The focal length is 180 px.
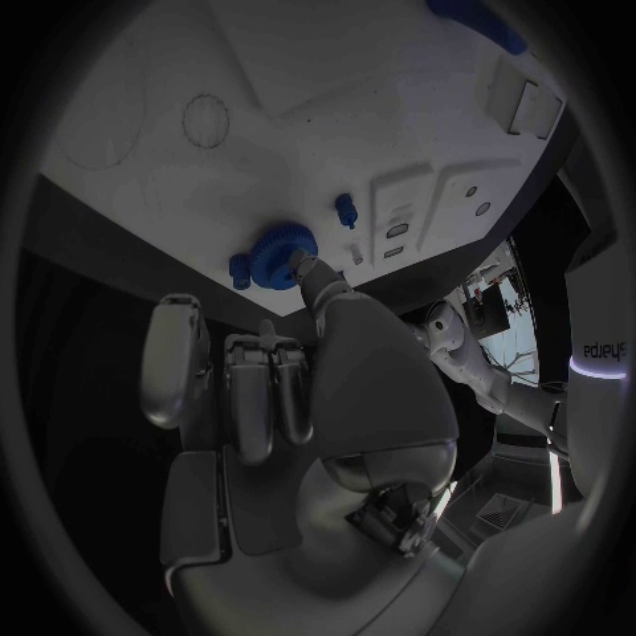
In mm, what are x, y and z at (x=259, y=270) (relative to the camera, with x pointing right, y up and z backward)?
(-46, 31, -142)

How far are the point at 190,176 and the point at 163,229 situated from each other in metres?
0.045

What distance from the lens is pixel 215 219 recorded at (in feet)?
0.350

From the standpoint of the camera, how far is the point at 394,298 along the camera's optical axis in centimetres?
41.5

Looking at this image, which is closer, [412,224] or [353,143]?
[353,143]

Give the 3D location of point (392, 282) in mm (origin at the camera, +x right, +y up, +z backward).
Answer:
(151, 52, -318)

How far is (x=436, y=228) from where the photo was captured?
0.562ft

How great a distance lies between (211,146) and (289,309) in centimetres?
24.3

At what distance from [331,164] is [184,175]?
0.089 metres

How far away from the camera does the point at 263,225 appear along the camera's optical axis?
0.417 feet

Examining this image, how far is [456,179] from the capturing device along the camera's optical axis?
4.17 inches

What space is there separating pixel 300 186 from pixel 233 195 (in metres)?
0.044

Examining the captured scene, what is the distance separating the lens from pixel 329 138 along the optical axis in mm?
82

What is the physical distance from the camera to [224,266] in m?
0.154

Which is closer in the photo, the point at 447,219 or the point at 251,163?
the point at 251,163

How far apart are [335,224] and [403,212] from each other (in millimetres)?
64

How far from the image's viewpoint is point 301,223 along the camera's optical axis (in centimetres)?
13.7

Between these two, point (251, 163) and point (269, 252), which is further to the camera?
point (269, 252)

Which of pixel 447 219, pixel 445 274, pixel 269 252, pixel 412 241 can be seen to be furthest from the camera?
pixel 445 274

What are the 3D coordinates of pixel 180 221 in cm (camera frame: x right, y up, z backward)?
(-9.2, 5.3, -9.6)

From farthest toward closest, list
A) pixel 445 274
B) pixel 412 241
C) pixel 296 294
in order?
pixel 445 274
pixel 296 294
pixel 412 241

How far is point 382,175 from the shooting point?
110mm

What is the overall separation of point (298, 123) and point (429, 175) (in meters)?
0.107
